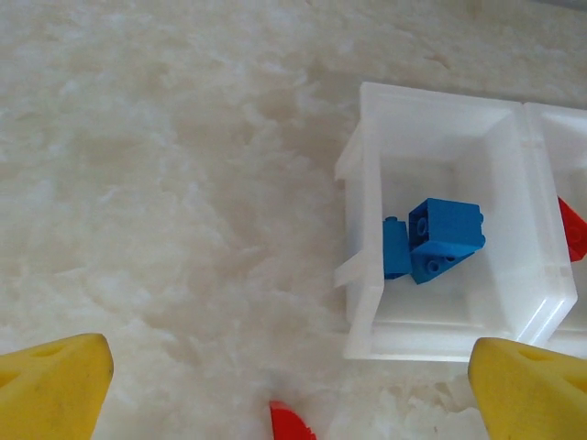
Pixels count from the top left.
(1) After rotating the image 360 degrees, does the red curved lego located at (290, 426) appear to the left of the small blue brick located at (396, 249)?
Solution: yes
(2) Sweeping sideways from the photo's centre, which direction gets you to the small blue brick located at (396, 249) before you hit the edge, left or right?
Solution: right
